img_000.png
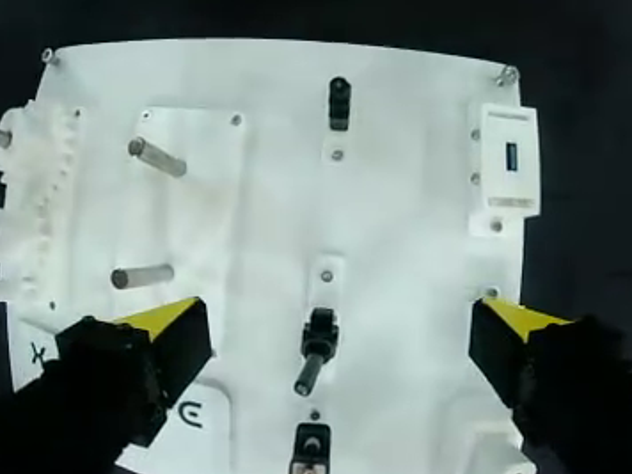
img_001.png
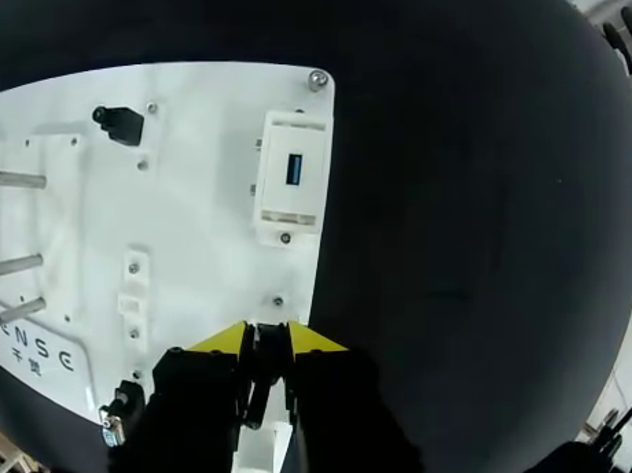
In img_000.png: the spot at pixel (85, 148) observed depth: 18.1 centimetres
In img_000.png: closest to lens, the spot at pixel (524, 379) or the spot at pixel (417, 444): the spot at pixel (524, 379)
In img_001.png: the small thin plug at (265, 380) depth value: 8.5 centimetres
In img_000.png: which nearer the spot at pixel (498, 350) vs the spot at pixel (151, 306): the spot at pixel (498, 350)
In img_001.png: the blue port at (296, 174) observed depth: 11.6 centimetres
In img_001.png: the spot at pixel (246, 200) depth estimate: 13.5 centimetres
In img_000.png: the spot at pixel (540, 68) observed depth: 17.1 centimetres
